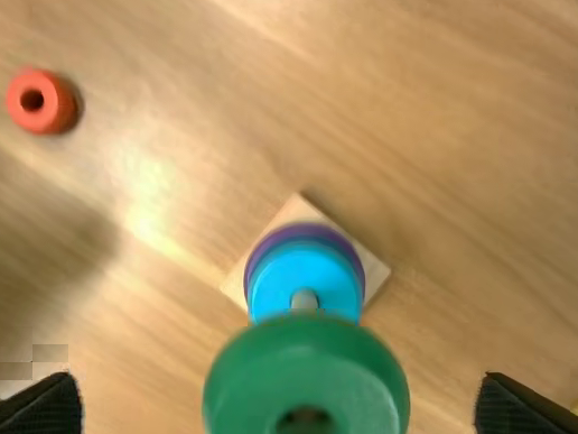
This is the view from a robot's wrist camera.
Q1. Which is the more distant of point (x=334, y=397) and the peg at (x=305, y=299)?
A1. peg at (x=305, y=299)

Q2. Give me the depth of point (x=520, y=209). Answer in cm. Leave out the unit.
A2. 30.0

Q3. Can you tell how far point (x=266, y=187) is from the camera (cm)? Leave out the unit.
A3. 30.6

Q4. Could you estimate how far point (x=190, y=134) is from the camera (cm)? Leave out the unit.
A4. 30.5

